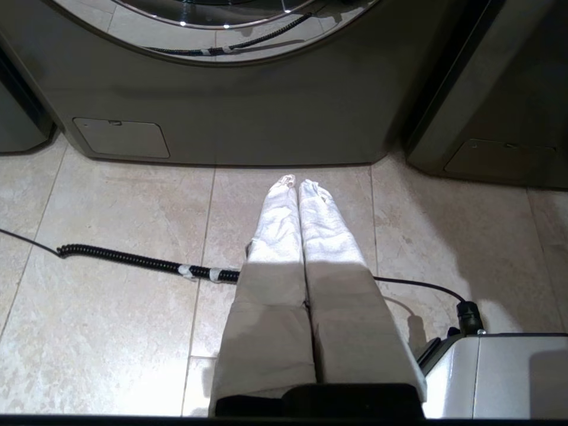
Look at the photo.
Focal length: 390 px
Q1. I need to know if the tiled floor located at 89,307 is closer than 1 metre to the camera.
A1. yes

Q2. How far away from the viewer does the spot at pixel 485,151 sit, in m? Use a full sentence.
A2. The estimated depth of the spot at pixel 485,151 from the camera is 0.746 metres.

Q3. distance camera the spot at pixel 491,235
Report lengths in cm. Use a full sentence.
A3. The spot at pixel 491,235 has a depth from the camera of 80.1 centimetres.

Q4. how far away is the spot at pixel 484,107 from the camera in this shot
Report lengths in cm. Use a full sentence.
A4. The distance from the camera to the spot at pixel 484,107 is 65.1 centimetres.

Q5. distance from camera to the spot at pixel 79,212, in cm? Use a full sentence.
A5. The distance from the camera to the spot at pixel 79,212 is 76.8 centimetres.

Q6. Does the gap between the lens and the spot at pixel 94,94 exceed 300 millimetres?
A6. yes

